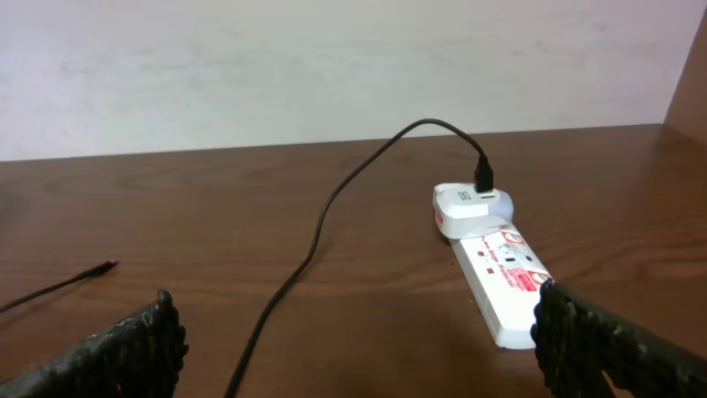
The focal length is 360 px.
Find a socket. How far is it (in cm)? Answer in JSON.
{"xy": [503, 275], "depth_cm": 29.6}
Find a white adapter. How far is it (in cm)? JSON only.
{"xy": [470, 205], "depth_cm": 32.9}
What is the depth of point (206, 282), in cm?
34.4
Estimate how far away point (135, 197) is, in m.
0.489
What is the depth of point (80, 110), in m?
0.574
